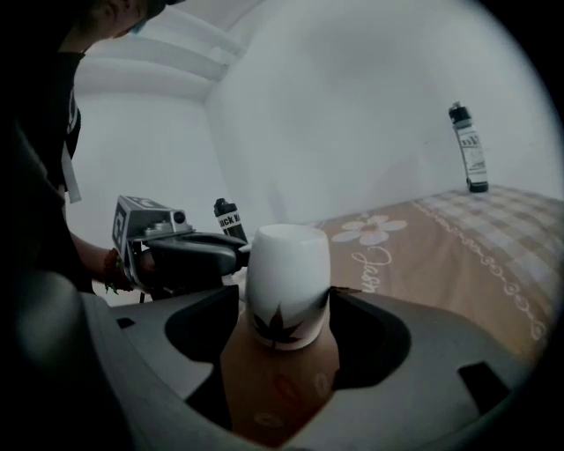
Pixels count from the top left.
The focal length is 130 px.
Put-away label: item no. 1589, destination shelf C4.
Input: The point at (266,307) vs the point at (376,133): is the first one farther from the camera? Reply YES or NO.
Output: NO
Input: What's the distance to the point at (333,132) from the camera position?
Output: 42.7 cm
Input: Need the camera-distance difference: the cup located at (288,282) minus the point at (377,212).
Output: -30.9 cm
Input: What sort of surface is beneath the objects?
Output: A brown patterned cloth
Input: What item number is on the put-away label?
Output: The item number is 1589.
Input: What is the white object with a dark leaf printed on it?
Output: It is a cup.
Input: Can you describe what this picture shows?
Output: A gripper's jaws are around a white cup with a dark leaf design, with a patterned cloth, two upright cylindrical items and part of a person also in view.
